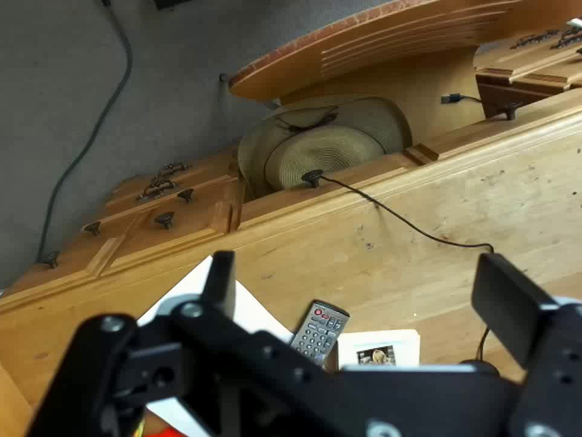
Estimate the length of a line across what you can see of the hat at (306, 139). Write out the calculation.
Physical span ≈ 32.1 cm
Endpoints: (239, 162), (399, 109)
Apparent span = √((399 - 239)² + (162 - 109)²) = 169 px
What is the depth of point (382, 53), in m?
0.596
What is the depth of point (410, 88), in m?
0.809
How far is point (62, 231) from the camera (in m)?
1.320
